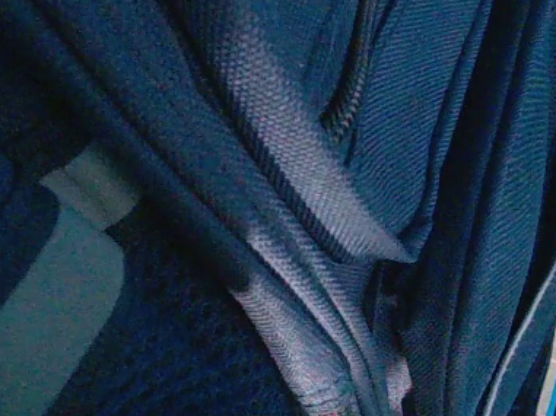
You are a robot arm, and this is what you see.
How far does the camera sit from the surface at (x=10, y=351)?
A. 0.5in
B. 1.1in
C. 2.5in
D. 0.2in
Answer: C
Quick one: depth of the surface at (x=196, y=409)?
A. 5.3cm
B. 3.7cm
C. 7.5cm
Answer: C
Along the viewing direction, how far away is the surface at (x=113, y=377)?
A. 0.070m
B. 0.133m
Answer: A
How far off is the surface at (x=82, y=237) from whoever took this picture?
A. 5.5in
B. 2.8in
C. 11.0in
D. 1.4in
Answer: B
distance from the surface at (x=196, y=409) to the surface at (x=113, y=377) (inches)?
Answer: 0.5in
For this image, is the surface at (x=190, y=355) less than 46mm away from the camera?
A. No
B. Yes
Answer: A
